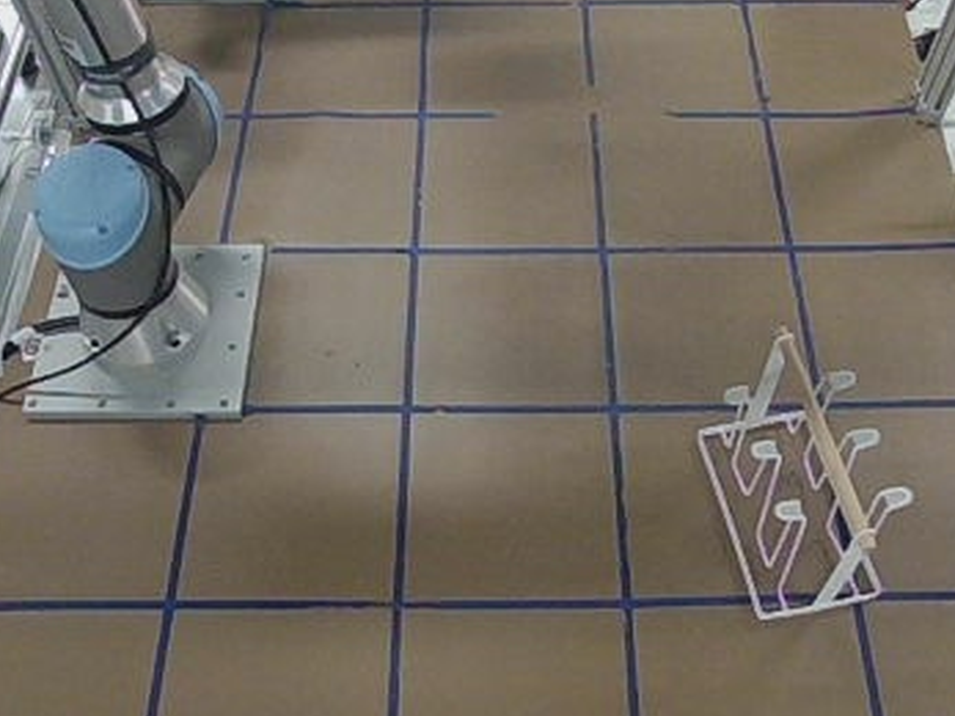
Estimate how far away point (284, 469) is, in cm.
114.5
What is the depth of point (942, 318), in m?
1.240
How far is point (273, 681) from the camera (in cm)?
102.4
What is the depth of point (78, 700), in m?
1.013
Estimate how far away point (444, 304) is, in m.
1.257
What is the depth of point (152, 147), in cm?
107.8
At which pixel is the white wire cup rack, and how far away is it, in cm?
(791, 519), 94.7 cm
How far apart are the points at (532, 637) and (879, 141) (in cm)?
85.9
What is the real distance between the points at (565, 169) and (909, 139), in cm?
47.6
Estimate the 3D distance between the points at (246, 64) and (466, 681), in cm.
97.1
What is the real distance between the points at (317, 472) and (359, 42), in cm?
72.2
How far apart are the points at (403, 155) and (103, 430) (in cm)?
54.7
